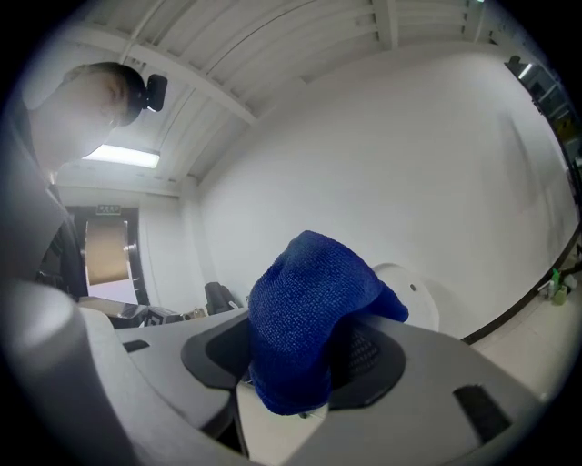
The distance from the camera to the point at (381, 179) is 28.1 in.
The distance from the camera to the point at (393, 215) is 26.9 in.
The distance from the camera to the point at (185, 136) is 42.7 in.
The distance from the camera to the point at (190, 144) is 47.1 in.
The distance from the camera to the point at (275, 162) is 42.3 in.
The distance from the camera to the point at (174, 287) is 48.6 in.
